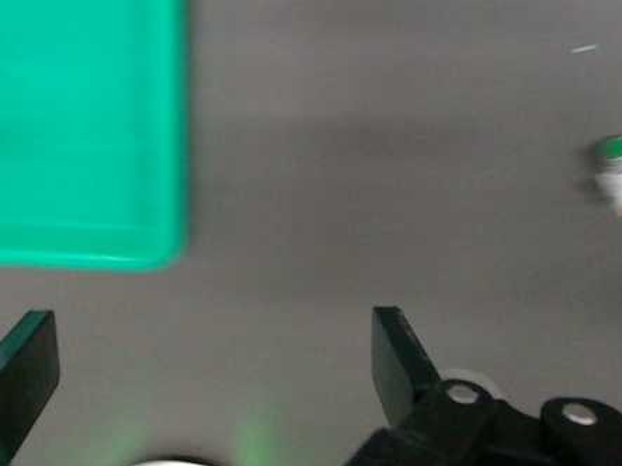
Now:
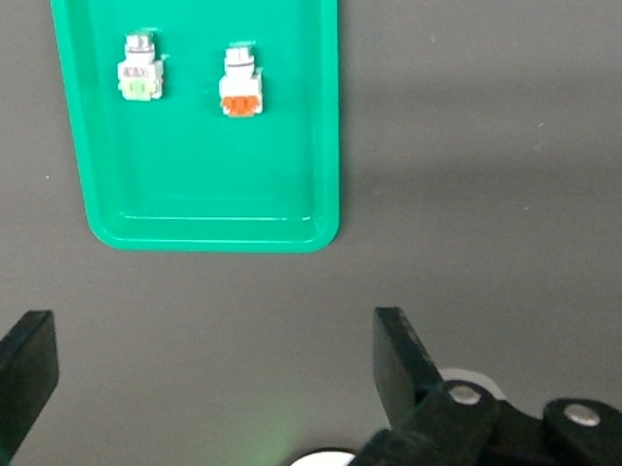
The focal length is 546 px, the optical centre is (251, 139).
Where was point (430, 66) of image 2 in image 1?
[297, 57]
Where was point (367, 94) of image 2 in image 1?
[218, 85]
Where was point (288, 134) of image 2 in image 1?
[118, 127]
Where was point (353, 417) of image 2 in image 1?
[199, 426]
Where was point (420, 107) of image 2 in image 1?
[283, 105]
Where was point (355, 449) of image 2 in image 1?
[201, 456]
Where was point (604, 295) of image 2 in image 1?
[468, 313]
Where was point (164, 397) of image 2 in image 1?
out of view
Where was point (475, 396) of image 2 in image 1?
on the gripper
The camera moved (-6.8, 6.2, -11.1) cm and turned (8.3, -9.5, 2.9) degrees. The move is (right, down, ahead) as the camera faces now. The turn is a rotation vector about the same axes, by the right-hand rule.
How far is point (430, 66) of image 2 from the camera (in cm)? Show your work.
Same point in image 1: (297, 57)
Lens distortion: small
Without the rotation = (297, 57) rotated by (-8.3, 9.5, -2.9) degrees = (387, 131)
Shift in y = 131 - 66 = 65 px
Pixels from centre = 131 - 139 = -8 px
Depth = (focal length * move down - pixels from centre * move ahead) / shift = (546 * 6.2 - (-8) * (-11.1)) / 65 = (3385.2 - 88.8) / 65 = 3296.4 / 65 = 50.7 cm
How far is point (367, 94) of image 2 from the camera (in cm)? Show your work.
Same point in image 1: (218, 85)
Lens distortion: small
Without the rotation = (218, 85) rotated by (-8.3, 9.5, -2.9) degrees = (308, 164)
Shift in y = 164 - 94 = 70 px
Pixels from centre = 164 - 139 = 25 px
Depth = (focal length * move down - pixels from centre * move ahead) / shift = (546 * 6.2 - 25 * (-11.1)) / 70 = (3385.2 - (-277.5)) / 70 = 3662.7 / 70 = 52.3 cm
